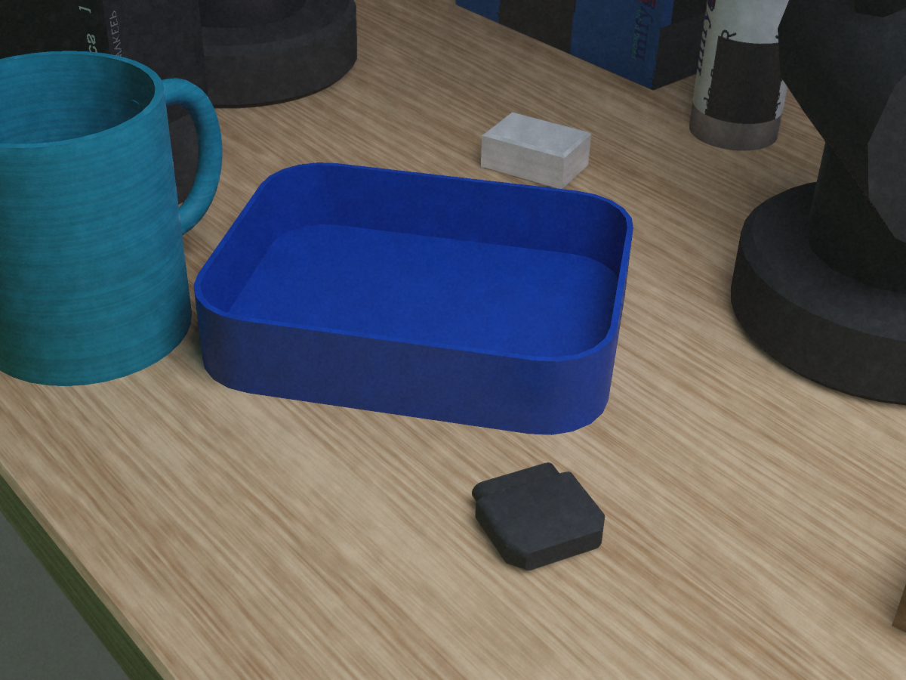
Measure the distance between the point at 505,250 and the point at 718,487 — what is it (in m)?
0.162

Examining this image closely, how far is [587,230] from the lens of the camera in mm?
522

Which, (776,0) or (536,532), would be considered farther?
(776,0)

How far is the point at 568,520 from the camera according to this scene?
38.6 centimetres

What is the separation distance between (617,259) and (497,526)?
169mm

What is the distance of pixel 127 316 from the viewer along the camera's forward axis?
1.463 feet

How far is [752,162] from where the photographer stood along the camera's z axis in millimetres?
613

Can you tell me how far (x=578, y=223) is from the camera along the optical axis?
52.2cm

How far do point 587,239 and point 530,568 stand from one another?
18.8 centimetres

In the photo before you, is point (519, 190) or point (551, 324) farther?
point (519, 190)

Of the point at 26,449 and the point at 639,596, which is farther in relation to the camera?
the point at 26,449

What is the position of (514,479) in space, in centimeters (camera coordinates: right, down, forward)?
(2.0, 4.6, 40.3)

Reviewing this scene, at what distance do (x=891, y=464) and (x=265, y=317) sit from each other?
24.2cm

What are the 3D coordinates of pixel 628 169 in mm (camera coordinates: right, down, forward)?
(87, -84, 604)

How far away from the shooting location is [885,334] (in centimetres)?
43.6

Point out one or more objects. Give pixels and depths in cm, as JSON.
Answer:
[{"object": "plug", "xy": [538, 516], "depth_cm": 38.7}, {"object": "block", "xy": [535, 150], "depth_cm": 57.9}]

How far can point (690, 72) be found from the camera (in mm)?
696

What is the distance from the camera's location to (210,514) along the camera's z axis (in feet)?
1.310
